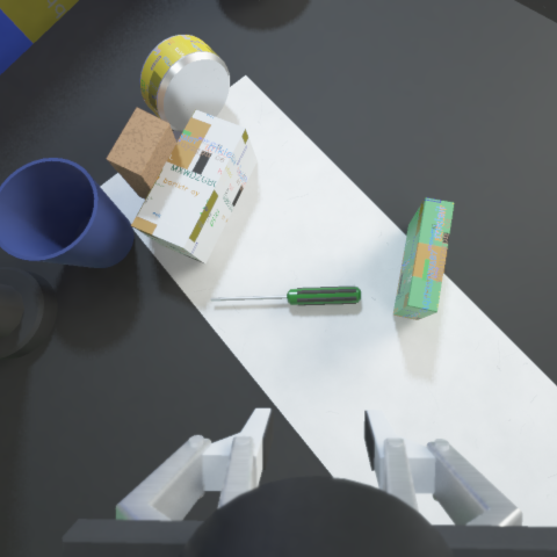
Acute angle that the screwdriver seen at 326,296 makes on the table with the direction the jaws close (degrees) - 2°
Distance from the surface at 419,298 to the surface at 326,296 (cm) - 9.0 cm
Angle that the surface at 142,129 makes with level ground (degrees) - 14°
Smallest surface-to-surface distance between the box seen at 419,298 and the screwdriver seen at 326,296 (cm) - 3.3 cm
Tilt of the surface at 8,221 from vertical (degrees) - 10°
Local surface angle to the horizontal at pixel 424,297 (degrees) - 0°
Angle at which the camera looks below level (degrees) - 75°
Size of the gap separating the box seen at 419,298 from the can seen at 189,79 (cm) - 23.5 cm
